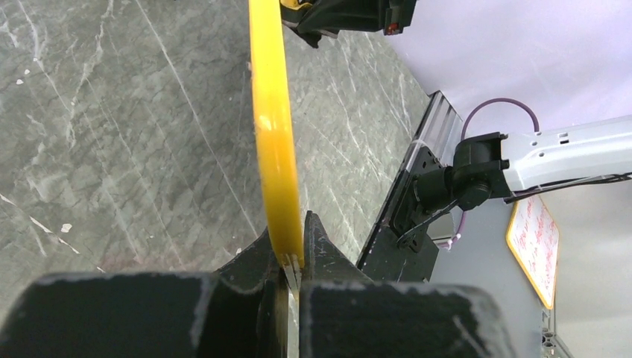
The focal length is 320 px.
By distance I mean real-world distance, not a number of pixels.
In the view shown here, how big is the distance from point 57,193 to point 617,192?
3.743 feet

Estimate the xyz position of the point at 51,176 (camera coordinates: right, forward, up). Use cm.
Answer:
(-20.3, 24.5, 0.4)

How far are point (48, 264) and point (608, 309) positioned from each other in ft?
3.675

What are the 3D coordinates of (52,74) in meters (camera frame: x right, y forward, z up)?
(-0.218, 0.264, 0.089)

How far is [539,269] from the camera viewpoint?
755 mm

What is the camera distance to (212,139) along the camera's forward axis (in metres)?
0.338

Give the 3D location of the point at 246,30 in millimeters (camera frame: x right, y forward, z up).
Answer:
(-88, 410, 193)

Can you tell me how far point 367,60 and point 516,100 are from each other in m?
0.334

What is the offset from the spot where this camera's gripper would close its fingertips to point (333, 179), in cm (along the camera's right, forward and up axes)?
(3.1, 28.2, 2.0)

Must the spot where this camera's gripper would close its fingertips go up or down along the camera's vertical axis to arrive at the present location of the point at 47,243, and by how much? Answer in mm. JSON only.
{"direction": "down", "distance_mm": 28}

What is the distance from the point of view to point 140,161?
0.288 m

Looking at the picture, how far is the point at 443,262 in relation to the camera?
53.0 centimetres

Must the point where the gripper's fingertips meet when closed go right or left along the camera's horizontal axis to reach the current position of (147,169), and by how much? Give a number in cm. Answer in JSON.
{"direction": "left", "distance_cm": 14.5}

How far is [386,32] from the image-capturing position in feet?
0.949

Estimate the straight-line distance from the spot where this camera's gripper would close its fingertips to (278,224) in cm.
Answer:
7.9

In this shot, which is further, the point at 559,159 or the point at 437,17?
the point at 437,17

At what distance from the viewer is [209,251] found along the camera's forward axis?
0.996 ft

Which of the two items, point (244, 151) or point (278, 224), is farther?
point (244, 151)

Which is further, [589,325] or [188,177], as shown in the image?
[589,325]

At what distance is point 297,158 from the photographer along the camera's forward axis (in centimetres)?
40.2

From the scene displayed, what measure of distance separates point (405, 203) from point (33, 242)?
435 mm

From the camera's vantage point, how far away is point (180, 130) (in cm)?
31.9

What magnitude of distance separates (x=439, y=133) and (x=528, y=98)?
190 mm

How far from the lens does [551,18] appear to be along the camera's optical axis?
53.5 centimetres

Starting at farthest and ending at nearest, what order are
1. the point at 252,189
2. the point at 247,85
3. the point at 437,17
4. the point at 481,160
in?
the point at 437,17 > the point at 481,160 > the point at 247,85 > the point at 252,189

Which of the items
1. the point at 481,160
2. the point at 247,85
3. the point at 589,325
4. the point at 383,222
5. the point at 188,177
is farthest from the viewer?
the point at 589,325

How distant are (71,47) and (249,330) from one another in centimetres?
33.6
